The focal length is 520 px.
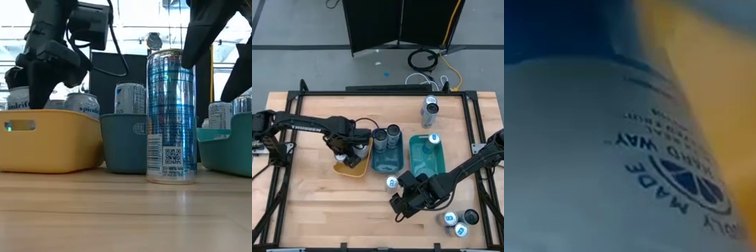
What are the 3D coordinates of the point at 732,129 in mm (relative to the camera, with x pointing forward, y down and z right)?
(187, 2, 34)

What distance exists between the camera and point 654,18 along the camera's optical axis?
16.7cm

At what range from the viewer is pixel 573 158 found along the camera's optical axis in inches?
3.01

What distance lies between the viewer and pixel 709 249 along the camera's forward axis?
0.073 m

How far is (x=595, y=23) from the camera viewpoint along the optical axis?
11.1 centimetres

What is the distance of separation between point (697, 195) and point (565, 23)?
0.157ft

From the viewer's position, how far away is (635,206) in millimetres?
72

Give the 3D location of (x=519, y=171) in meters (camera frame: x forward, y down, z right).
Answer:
(0.074, 0.007, -0.016)

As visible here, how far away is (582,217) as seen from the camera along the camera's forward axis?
0.226 feet

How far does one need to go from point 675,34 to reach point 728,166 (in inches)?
2.09

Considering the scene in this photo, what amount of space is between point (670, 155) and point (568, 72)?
0.079 feet

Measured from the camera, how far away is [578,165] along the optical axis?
76 mm

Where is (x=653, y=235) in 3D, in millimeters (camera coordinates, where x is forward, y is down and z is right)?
(70, 15, 3)

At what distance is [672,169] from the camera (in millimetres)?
81

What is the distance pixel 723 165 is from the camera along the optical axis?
0.193 meters
